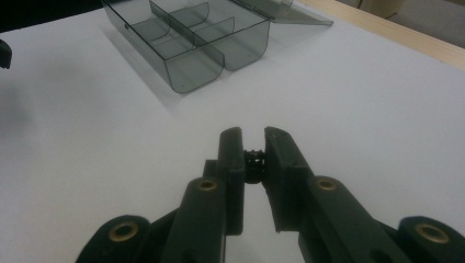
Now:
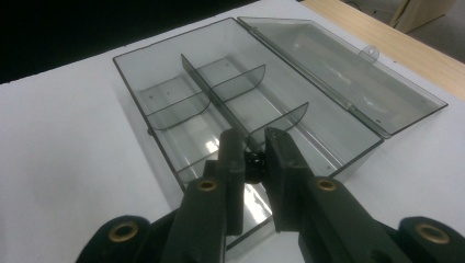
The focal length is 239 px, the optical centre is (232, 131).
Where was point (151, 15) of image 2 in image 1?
out of view
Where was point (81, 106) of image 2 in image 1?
[77, 38]
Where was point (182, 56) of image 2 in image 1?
[150, 2]
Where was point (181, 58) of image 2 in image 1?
[150, 5]
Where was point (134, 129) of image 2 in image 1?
[116, 47]
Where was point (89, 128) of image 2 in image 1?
[84, 48]
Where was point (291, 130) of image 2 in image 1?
[226, 41]
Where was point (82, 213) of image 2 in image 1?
[82, 86]
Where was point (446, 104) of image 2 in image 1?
[334, 23]
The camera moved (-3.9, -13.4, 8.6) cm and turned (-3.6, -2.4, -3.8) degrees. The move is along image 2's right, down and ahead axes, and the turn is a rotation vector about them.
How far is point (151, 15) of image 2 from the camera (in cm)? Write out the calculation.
In image 1: out of view, so can't triangulate
Depth by eye ≈ 31.5 cm
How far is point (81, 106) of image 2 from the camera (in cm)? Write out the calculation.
In image 1: (77, 38)
Lens distortion: small
Corrected for the turn = (77, 38) rotated by (3.6, 2.4, 3.8) degrees = (94, 13)
Shift in y = 13 − 106 = -93 px
Pixels from centre = 13 − 131 = -118 px
Depth = (focal length × move down − pixels from centre × move ahead) / shift = (239 × (-13.4) − (-118) × 8.6) / (-93) = (-3202.6 − (-1014.8)) / (-93) = -2187.8 / (-93) = 23.5 cm
